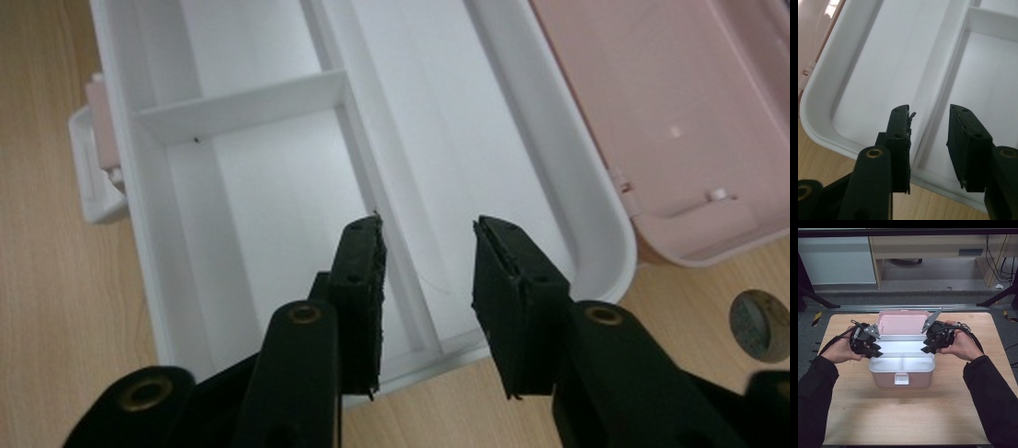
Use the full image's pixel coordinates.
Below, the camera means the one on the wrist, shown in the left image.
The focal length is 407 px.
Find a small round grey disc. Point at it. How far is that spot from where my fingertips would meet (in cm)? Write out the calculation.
Where the fingertips would meet: pixel (426, 247), depth ≈ 11.2 cm
Small round grey disc: pixel (759, 324), depth ≈ 28.3 cm
Forward = object depth - fingertip depth = 28.3 - 11.2 = 17.1 cm
Right of the fingertips ≈ 24.8 cm
Down from the fingertips ≈ 6.4 cm
Straight-line distance = sqrt(forward^2 + right^2 + down^2) = sqrt(17.1^2 + 24.8^2 + 6.4^2) = 30.8 cm
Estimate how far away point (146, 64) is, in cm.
16.1
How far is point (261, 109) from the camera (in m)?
0.151
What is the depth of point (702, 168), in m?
0.203
